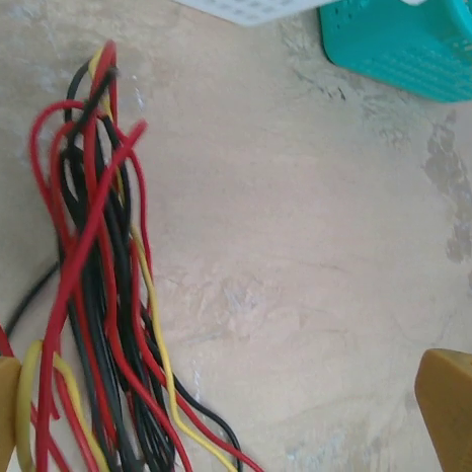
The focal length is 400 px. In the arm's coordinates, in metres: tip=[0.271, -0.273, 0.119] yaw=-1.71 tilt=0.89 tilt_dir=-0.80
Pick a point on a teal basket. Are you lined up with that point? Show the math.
Teal basket: at (466, 46)
Going straight down, the gripper lands at: (82, 342)
Error right in the picture ≈ 0.181 m
Error up in the picture ≈ 0.167 m
Picture right, in the arm's axes = (cos(yaw), sin(yaw)) = (cos(-1.71), sin(-1.71)) = (-0.139, -0.990)
Picture up, in the arm's axes = (-sin(yaw), cos(yaw)) = (0.990, -0.139)
Move = error right · picture right + error up · picture up = 0.181 · (-0.139, -0.990) + 0.167 · (0.990, -0.139) = (0.140, -0.202) m
New position = tip + move = (0.271, -0.273) + (0.140, -0.202) = (0.411, -0.475) m
Distance to move = √(0.140² + (-0.202)²) = 0.246 m
Lined up (within 0.02 m)? 0.246 ≥ 0.02, so no
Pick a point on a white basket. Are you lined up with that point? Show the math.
White basket: at (243, 5)
Going straight down, the gripper lands at: (82, 342)
Error right in the picture ≈ 0.067 m
Error up in the picture ≈ 0.181 m
Picture right, in the arm's axes = (cos(yaw), sin(yaw)) = (cos(-1.71), sin(-1.71)) = (-0.139, -0.990)
Picture up, in the arm's axes = (-sin(yaw), cos(yaw)) = (0.990, -0.139)
Move = error right · picture right + error up · picture up = 0.067 · (-0.139, -0.990) + 0.181 · (0.990, -0.139) = (0.170, -0.091) m
New position = tip + move = (0.271, -0.273) + (0.170, -0.091) = (0.441, -0.364) m
Distance to move = √(0.170² + (-0.091)²) = 0.193 m
Lined up (within 0.02 m)? 0.193 ≥ 0.02, so no
